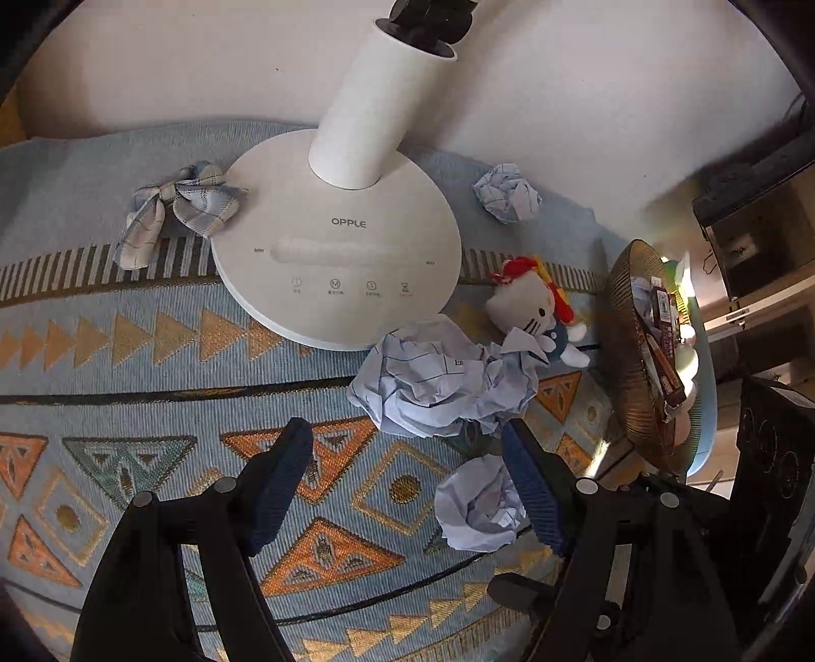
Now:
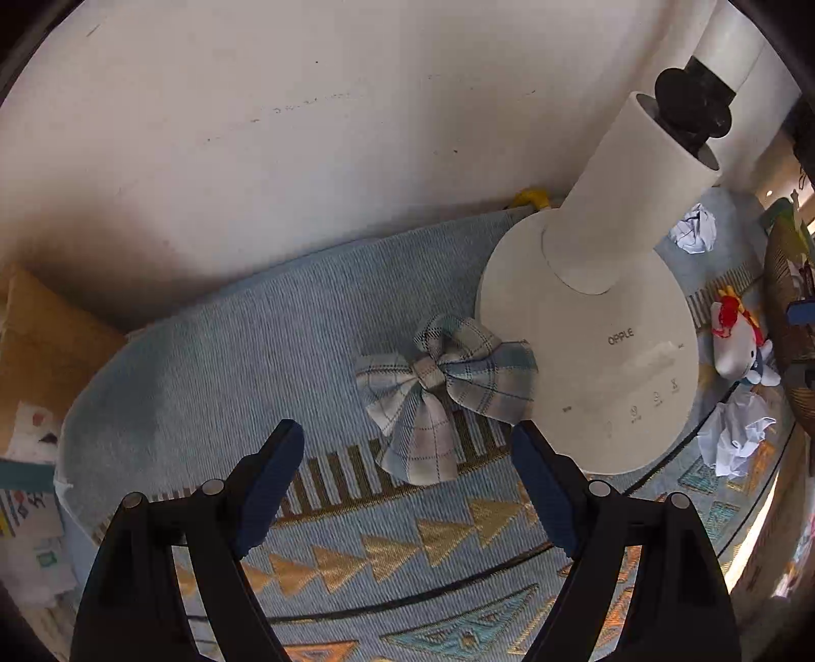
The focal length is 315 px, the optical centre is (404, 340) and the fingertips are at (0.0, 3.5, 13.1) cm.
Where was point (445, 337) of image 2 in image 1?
[192, 172]
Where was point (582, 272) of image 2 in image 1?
[326, 162]
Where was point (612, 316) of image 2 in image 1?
[348, 207]
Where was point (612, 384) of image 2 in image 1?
[318, 252]
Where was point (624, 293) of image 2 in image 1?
[371, 196]
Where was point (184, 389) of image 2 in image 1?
[42, 188]
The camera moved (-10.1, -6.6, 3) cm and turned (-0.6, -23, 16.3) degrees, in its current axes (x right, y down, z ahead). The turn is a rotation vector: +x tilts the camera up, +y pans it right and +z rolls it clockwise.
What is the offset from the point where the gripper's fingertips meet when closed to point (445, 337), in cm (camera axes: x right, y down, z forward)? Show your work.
Match in image 1: (192, 172)
Lens distortion: too large to triangulate
Depth ≈ 14.8 cm
Right of the camera = (x - centre x) × depth / focal length = (445 - 404) × 14.8 / 315 = 1.9 cm
Down from the camera = (y - centre y) × depth / focal length = (337 - 340) × 14.8 / 315 = -0.1 cm
From the fingertips = (right, down, depth) - fingertips = (1.9, -0.1, 14.8) - (0.0, 3.5, 13.1) = (1.9, -3.6, 1.7) cm
Between the fingers? no
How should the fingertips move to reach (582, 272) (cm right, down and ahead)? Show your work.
Match in image 1: (326, 162)
Lens distortion: too large to triangulate
Depth ≈ 14.5 cm
Right of the camera ≈ 9.4 cm
Down from the camera ≈ -3.6 cm
From the fingertips = (right, down, depth) - fingertips = (9.4, -3.6, 14.5) - (0.0, 3.5, 13.1) = (9.4, -7.1, 1.4) cm
Between the fingers? no
